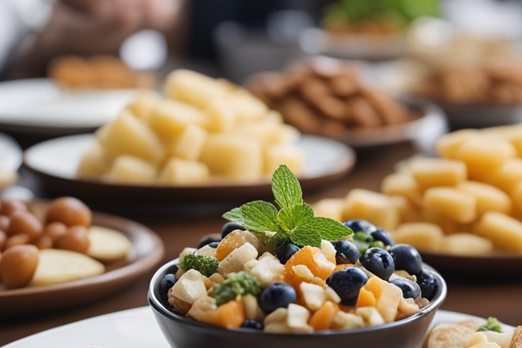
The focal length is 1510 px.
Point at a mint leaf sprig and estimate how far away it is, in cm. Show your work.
Pixel: (287, 215)
Opposite edges: (226, 211), (351, 233)
Size in the image = √((351 - 226)² + (233 - 211)²) = 127 px
True size ≈ 6.1 cm
Depth = focal length × true size / size in the image = 1510 × 6.1 / 127 = 72.5 cm
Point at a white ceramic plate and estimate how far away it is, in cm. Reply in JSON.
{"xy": [41, 106], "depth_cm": 137.3}
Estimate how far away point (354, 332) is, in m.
0.677
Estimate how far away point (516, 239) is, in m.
0.916
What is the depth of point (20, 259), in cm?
83.0
